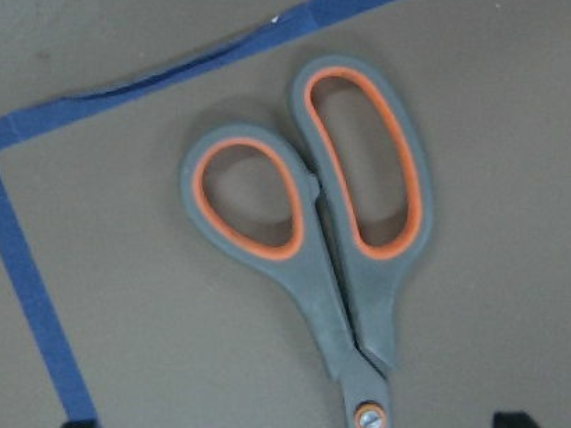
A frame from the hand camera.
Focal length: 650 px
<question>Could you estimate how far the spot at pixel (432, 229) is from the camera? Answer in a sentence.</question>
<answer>The camera sees the spot at pixel (432, 229) at a depth of 22.2 centimeters.</answer>
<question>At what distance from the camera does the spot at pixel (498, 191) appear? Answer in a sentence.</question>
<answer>The distance from the camera to the spot at pixel (498, 191) comes out to 22.2 centimeters.</answer>
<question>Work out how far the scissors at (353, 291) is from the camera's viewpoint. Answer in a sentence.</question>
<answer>Along the camera's viewing axis, the scissors at (353, 291) are 21.3 centimeters out.</answer>
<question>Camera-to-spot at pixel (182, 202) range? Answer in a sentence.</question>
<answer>The camera is separated from the spot at pixel (182, 202) by 21.3 centimeters.</answer>
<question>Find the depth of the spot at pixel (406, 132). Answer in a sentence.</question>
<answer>The estimated depth of the spot at pixel (406, 132) from the camera is 21.1 centimeters.</answer>
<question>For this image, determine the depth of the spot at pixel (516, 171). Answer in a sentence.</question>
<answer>Relative to the camera, the spot at pixel (516, 171) sits at a depth of 22.2 centimeters.</answer>
